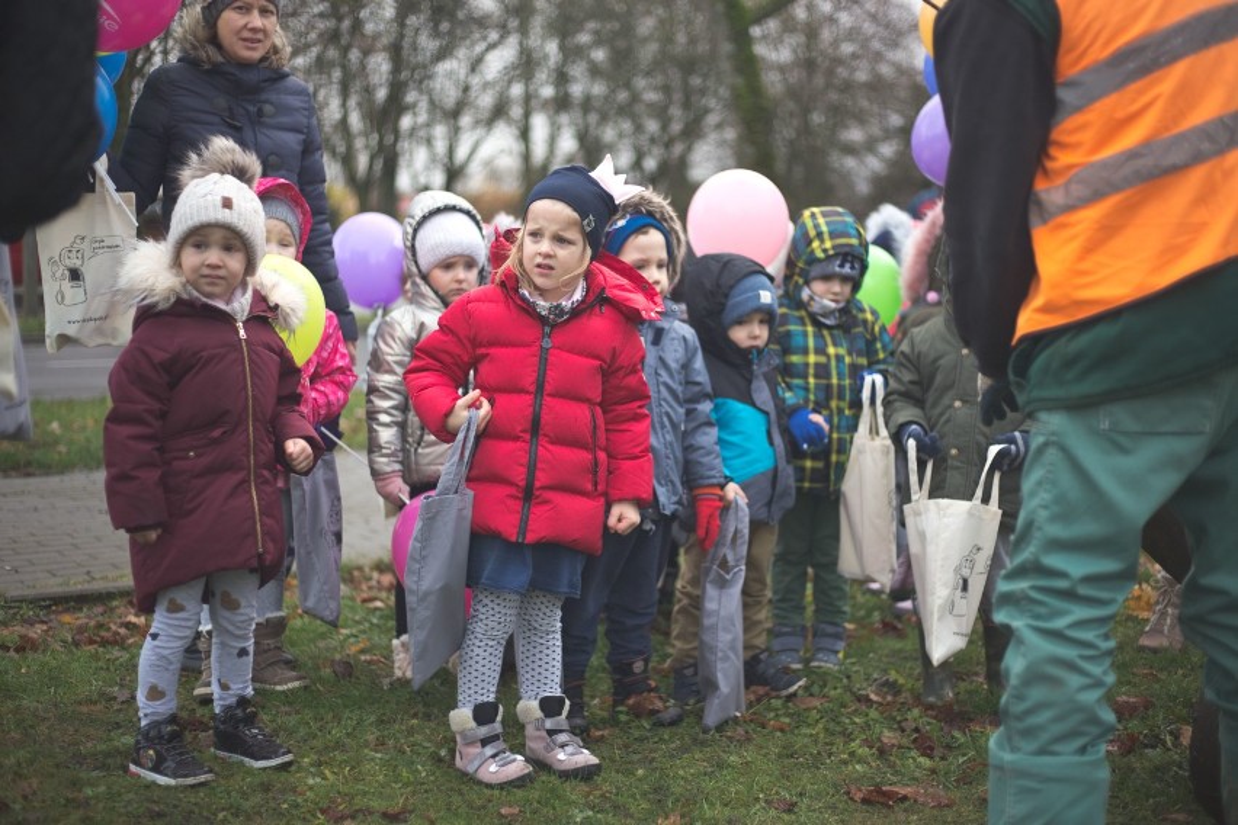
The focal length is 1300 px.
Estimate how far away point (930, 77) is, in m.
6.205
